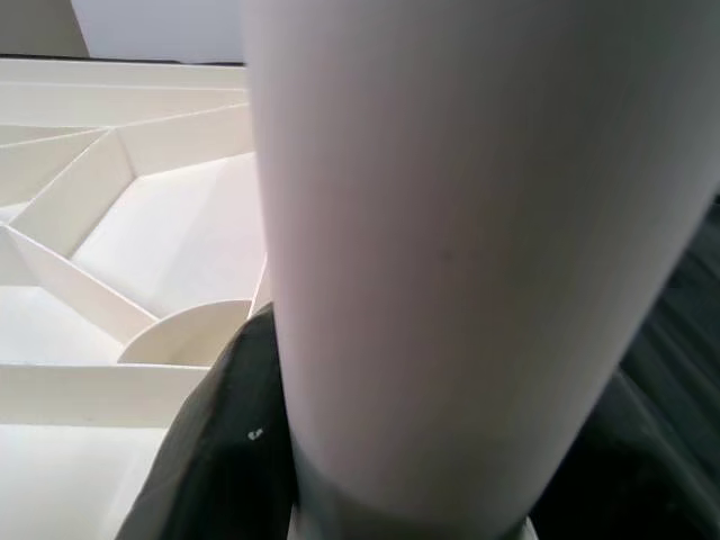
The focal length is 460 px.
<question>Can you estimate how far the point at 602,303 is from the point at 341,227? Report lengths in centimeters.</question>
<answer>About 3.2 centimeters</answer>
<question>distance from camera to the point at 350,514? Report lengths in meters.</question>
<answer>About 0.061 meters</answer>
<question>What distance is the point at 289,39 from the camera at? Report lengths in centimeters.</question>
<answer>About 4.3 centimeters</answer>
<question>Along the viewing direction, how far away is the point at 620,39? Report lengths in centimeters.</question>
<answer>About 3.8 centimeters</answer>
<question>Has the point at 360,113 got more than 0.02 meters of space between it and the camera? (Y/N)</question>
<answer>Y</answer>
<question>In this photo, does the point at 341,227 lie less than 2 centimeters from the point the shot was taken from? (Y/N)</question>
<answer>N</answer>
